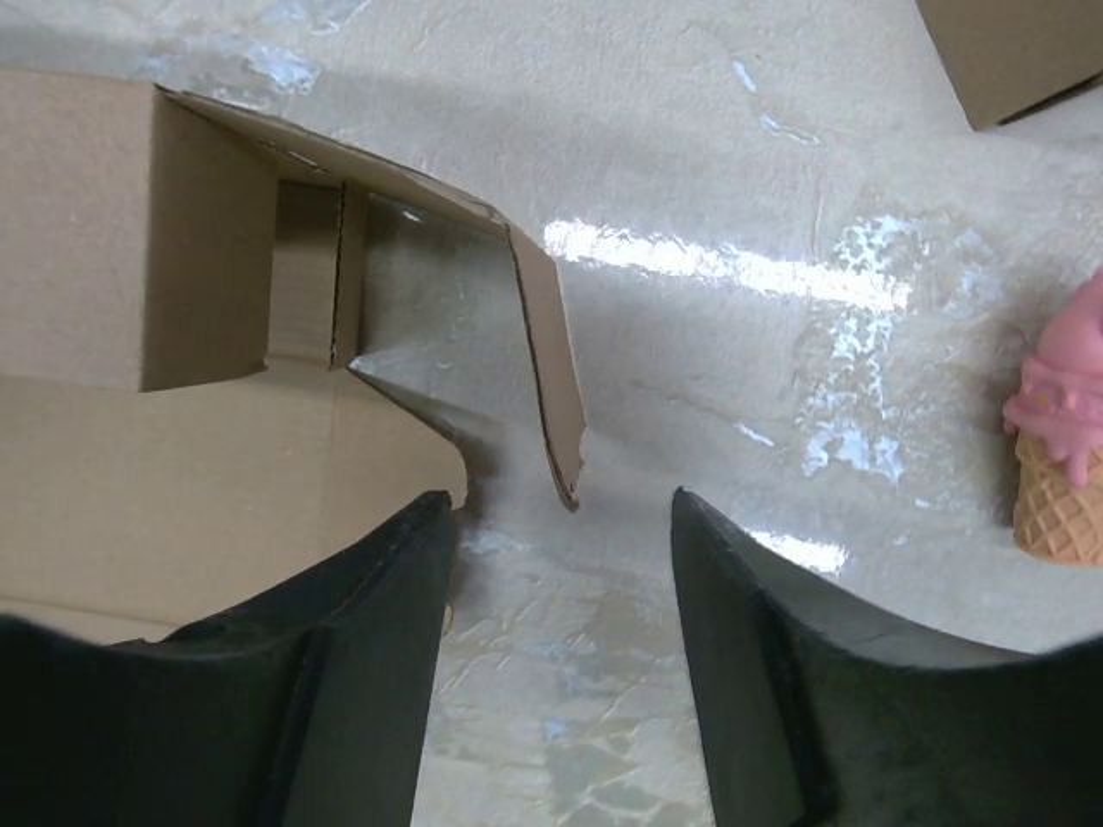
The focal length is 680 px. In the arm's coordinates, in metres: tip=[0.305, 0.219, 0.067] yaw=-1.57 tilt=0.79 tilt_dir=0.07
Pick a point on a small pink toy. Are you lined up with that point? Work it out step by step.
Small pink toy: pixel (1055, 412)
Spot straight below the gripper: (572, 470)
Gap right in the image ≈ 0.121 m
Gap up in the image ≈ 0.020 m
Image right, in the arm's axes = (cos(yaw), sin(yaw)) = (cos(-1.57), sin(-1.57)) = (0.001, -1.000)
Image up, in the arm's axes = (-sin(yaw), cos(yaw)) = (1.000, 0.001)
Move = gap right * image right + gap up * image up = 0.121 * (0.001, -1.000) + 0.020 * (1.000, 0.001) = (0.020, -0.121) m
New position = tip + move = (0.305, 0.219) + (0.020, -0.121) = (0.325, 0.098) m
Length of the move = sqrt(0.020^2 + (-0.121)^2) = 0.123 m
Lined up (within 0.02 m)? 0.123 >= 0.02, so no
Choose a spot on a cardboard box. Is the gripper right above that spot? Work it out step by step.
Cardboard box: pixel (181, 231)
Spot straight below the gripper: (572, 470)
Gap right in the image ≈ -0.061 m
Gap up in the image ≈ 0.054 m
Image right, in the arm's axes = (cos(yaw), sin(yaw)) = (cos(-1.57), sin(-1.57)) = (0.001, -1.000)
Image up, in the arm's axes = (-sin(yaw), cos(yaw)) = (1.000, 0.001)
Move = gap right * image right + gap up * image up = -0.061 * (0.001, -1.000) + 0.054 * (1.000, 0.001) = (0.054, 0.061) m
New position = tip + move = (0.305, 0.219) + (0.054, 0.061) = (0.359, 0.280) m
Length of the move = sqrt(0.054^2 + 0.061^2) = 0.081 m
Lined up (within 0.02 m)? 0.081 >= 0.02, so no
